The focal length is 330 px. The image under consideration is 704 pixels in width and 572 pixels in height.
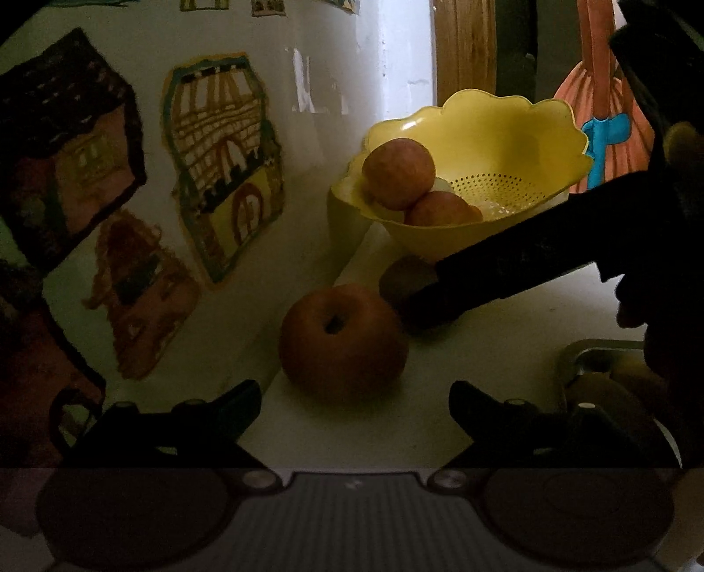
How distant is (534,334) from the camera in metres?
0.217

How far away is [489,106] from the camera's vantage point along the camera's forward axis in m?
0.270

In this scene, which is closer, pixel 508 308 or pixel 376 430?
pixel 376 430

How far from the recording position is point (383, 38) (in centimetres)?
30.8

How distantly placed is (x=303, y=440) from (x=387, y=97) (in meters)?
0.403

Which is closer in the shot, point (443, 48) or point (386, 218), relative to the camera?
point (386, 218)

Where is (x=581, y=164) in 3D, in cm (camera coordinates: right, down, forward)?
(16.0, -9.9, 17.3)

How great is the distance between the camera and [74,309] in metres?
0.070

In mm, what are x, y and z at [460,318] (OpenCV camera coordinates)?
(78, 10, 234)

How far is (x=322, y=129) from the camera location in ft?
0.719

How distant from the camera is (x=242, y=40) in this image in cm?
11.4

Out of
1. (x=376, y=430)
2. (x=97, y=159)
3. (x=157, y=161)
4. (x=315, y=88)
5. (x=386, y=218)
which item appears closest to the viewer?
(x=97, y=159)

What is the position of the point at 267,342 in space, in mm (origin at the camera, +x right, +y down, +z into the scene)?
(-52, 22, 188)

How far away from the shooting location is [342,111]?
25.1 centimetres

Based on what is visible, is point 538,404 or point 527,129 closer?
point 538,404

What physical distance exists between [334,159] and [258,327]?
158 mm

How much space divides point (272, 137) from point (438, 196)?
14.8 cm

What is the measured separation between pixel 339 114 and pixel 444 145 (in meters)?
0.131

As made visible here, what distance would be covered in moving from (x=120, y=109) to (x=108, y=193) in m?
0.029

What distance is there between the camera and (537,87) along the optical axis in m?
0.477

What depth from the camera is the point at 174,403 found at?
113 mm

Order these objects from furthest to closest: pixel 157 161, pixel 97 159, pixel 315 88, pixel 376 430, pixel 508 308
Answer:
pixel 508 308, pixel 315 88, pixel 376 430, pixel 157 161, pixel 97 159

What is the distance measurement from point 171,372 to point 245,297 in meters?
0.059
